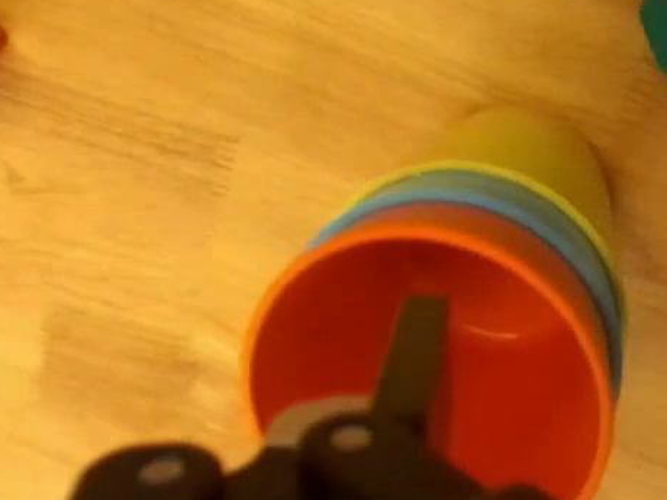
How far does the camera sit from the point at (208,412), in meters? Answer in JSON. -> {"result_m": 0.395}
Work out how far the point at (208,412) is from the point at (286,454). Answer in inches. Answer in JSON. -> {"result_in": 10.9}
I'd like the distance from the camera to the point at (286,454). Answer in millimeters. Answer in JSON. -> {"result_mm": 123}
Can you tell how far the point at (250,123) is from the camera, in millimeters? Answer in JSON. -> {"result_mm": 343}
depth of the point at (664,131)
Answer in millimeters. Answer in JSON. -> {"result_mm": 302}
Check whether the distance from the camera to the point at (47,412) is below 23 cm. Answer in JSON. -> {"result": false}
